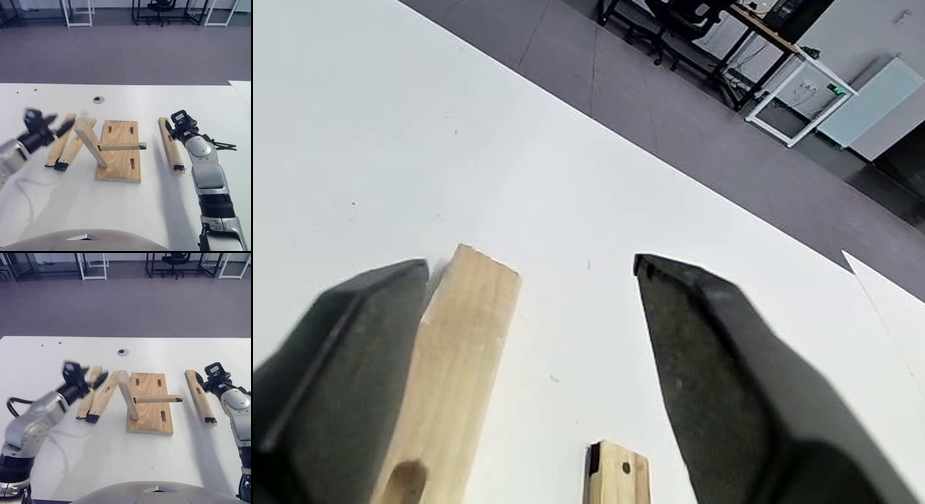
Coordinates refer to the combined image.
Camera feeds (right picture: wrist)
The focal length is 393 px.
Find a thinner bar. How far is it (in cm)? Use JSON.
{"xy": [616, 473], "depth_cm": 15.2}
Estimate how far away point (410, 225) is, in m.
0.205
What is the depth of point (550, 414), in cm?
17.0
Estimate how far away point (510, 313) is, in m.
0.169
